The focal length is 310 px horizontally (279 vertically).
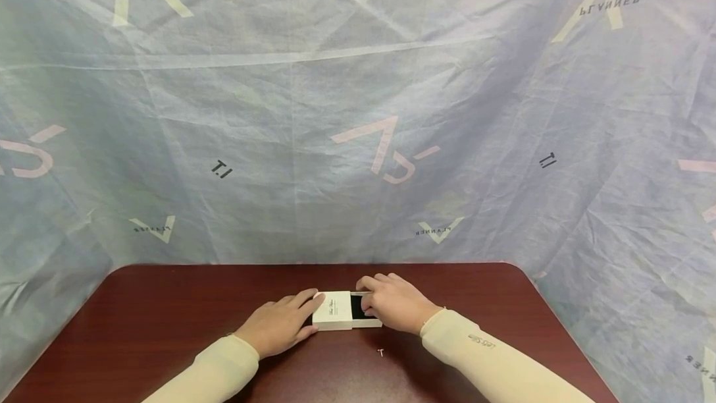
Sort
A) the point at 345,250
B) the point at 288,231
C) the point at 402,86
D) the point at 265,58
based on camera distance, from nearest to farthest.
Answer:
the point at 265,58, the point at 402,86, the point at 288,231, the point at 345,250

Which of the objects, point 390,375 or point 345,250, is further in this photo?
point 345,250

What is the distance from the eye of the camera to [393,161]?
1.811 ft

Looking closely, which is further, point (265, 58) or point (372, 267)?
point (372, 267)

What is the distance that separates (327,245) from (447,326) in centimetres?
33.2

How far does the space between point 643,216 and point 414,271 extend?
463 mm

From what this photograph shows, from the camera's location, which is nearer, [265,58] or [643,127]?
[265,58]

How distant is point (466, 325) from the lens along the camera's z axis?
1.509 feet

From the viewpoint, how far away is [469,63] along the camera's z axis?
456 millimetres

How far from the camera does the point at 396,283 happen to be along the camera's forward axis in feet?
1.886

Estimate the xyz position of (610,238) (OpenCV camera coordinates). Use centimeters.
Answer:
(48.7, 7.9, 59.9)

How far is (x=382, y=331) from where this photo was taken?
60.8 cm

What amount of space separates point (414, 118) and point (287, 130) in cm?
20.4

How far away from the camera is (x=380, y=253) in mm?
770

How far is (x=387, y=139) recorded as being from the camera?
1.707 feet

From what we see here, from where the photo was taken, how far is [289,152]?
52.4 cm

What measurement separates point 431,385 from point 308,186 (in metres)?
0.476

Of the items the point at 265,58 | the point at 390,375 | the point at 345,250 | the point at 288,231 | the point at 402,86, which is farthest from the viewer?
the point at 345,250

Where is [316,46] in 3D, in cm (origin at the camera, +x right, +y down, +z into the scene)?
(-5.6, -23.1, 42.5)

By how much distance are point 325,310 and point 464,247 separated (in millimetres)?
393

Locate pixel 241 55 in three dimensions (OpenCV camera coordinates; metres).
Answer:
(-0.158, -0.220, 0.427)

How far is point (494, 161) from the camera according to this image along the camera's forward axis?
0.622 meters

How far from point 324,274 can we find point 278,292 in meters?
0.117
